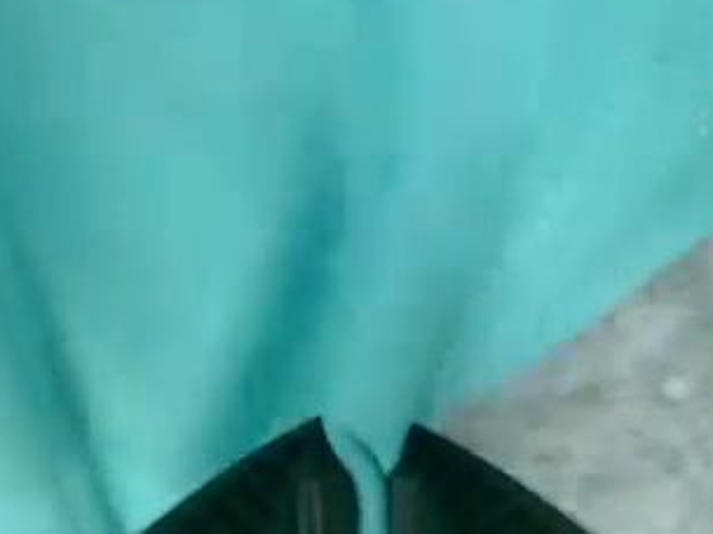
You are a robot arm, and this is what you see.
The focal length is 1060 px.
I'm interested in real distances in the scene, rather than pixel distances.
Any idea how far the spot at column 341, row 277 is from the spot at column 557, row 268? The distance is about 2.5 cm.
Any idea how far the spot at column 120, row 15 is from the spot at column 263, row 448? The distance is about 5.1 cm.
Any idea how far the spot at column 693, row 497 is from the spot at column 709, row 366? The distance is about 2.1 cm.
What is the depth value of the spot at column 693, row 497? 13.6 cm, roughly.
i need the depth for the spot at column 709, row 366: I'd say 12.6 cm.
